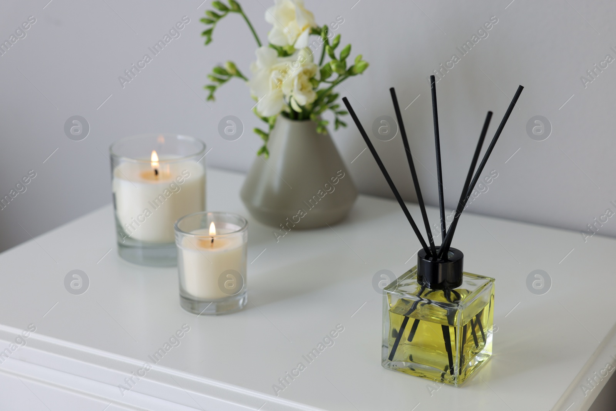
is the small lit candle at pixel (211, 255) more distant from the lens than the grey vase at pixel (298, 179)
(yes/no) No
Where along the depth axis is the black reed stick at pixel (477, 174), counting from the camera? 0.659 m
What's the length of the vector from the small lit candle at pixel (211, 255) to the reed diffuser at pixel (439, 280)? 0.181 m
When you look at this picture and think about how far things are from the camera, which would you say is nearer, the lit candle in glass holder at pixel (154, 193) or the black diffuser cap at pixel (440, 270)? The black diffuser cap
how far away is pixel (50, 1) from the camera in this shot 1.137 m
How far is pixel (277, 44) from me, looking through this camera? 0.837 m
